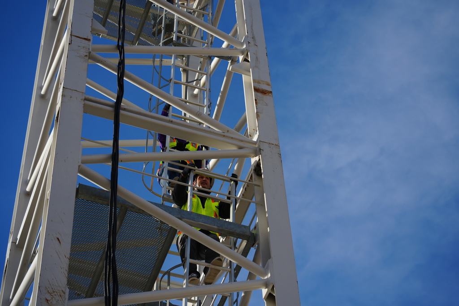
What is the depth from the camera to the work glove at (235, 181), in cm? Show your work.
Edge pixels: (234, 173), (235, 189)
Physical size parallel to the image plane ≈ 15.8 cm
Size in the image = √((235 − 234)² + (189 − 173)²) = 16 px
Focal length ≈ 1160 px
Distance from the camera = focal length × physical size ÷ size in the image = 1160 × 15.8 ÷ 16 = 1145.5 cm
